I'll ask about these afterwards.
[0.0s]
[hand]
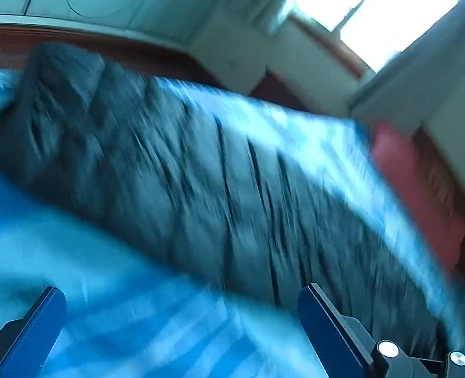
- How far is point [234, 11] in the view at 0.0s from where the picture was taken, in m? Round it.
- That's 1.87 m.
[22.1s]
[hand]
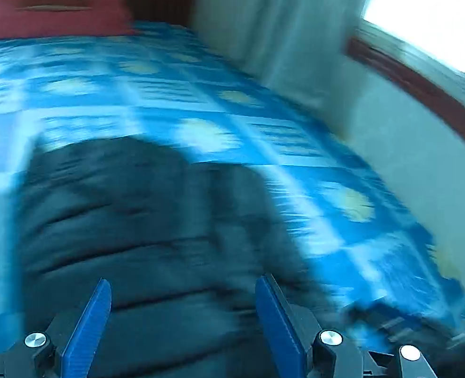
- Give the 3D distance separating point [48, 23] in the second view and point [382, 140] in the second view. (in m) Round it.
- Around 1.35 m.
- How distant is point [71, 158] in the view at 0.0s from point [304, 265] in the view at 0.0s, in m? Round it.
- Best guess: 0.17 m.
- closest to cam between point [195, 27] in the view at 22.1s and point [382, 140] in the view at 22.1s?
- Point [382, 140] in the view at 22.1s.
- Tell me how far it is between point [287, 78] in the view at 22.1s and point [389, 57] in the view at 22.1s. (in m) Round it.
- It comes to 0.32 m.
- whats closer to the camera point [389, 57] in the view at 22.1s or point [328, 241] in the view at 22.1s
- Point [328, 241] in the view at 22.1s.
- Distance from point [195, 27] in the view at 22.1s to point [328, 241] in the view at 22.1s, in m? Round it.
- They're about 1.53 m apart.
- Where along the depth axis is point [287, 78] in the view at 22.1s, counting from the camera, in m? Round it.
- 0.81 m or so.
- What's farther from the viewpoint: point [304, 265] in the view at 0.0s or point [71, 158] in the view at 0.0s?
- That would be point [304, 265] in the view at 0.0s.
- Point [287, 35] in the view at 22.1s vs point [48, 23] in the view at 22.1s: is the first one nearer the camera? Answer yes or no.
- yes
